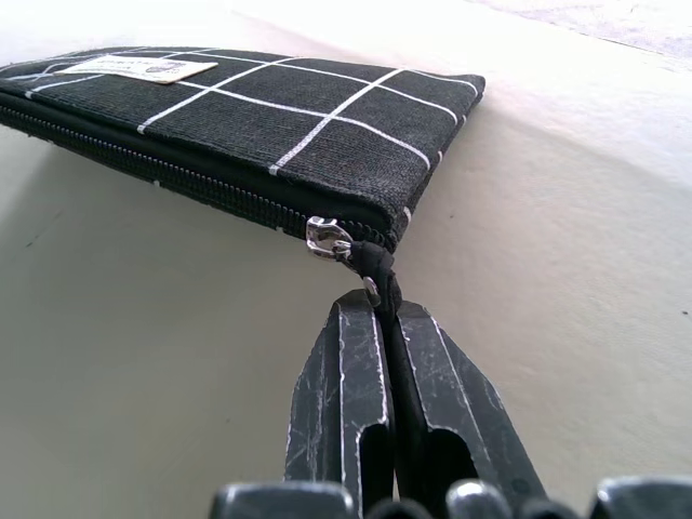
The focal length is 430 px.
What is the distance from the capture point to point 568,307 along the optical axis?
128mm

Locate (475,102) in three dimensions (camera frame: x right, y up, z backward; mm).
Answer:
(53, 62, -166)

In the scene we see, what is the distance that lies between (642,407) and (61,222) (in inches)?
8.80

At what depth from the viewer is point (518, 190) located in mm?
149

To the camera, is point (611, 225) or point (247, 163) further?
point (611, 225)

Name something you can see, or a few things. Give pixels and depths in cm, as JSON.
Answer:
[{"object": "metal slider", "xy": [320, 236], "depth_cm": 9.1}, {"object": "black zip pull strap", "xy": [375, 270], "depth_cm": 8.6}]

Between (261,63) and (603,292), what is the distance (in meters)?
0.14

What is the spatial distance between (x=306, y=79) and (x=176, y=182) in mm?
67

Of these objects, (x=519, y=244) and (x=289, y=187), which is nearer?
(x=289, y=187)

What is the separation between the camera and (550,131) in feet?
0.52

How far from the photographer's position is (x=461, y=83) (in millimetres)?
168

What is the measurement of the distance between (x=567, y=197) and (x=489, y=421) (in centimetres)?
11.1

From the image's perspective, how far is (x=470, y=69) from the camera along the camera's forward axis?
17.9 centimetres

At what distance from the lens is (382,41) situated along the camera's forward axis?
19.6cm

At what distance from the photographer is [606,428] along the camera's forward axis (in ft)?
0.36

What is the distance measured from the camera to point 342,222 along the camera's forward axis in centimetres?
9.1

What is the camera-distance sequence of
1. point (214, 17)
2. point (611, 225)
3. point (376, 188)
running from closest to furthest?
point (376, 188) < point (611, 225) < point (214, 17)

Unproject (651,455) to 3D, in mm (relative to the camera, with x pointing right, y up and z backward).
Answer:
(79, -50, -107)
